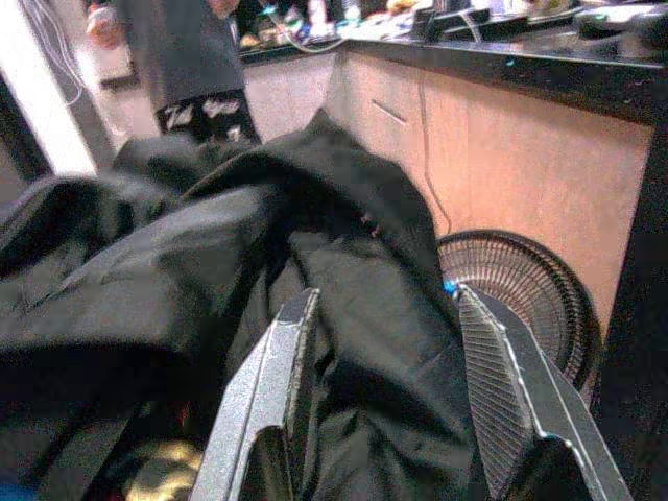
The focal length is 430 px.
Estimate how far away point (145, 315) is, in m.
0.167
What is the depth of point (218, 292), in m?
0.196
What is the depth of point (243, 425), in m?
0.068
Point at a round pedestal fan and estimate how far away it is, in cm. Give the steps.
Pixel: (506, 265)
Edges: (457, 233), (599, 348)
Apparent span = √((599 - 457)² + (348 - 233)²) = 183 px
Actual span ≈ 25.6 cm
Distance = focal length × actual span / apparent span = 430 × 25.6 / 183 = 60.2 cm
